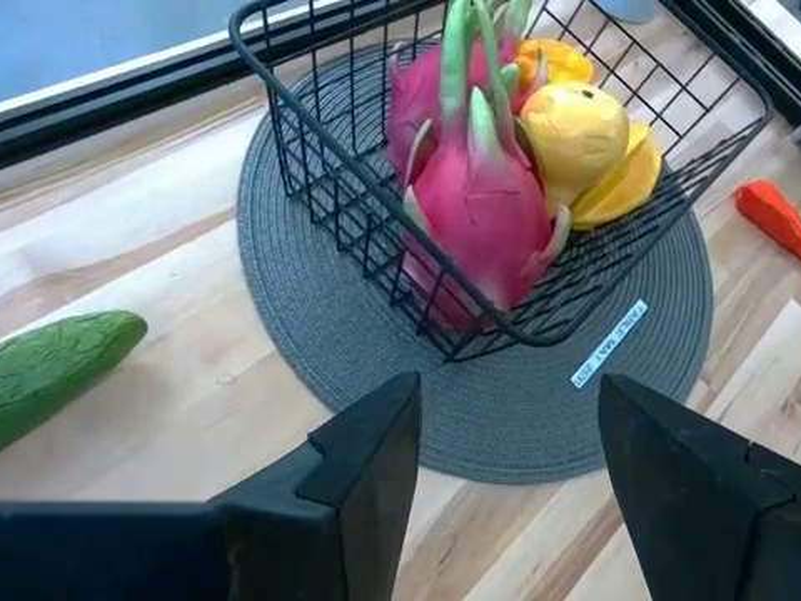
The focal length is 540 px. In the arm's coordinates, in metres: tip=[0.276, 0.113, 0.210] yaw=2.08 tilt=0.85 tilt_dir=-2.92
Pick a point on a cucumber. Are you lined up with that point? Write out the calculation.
Cucumber: at (25, 384)
Going straight down, the gripper lands at: (368, 509)
Gap right in the image ≈ -0.165 m
Gap up in the image ≈ 0.045 m
Image right, in the arm's axes = (cos(yaw), sin(yaw)) = (cos(2.08), sin(2.08)) = (-0.487, 0.873)
Image up, in the arm's axes = (-sin(yaw), cos(yaw)) = (-0.873, -0.487)
Move = gap right * image right + gap up * image up = -0.165 * (-0.487, 0.873) + 0.045 * (-0.873, -0.487) = (0.041, -0.166) m
Target = tip + move = (0.276, 0.113) + (0.041, -0.166) = (0.317, -0.053) m
Distance to move = sqrt(0.041^2 + (-0.166)^2) = 0.171 m
Lined up (within 0.02 m)? 0.171 >= 0.02, so no
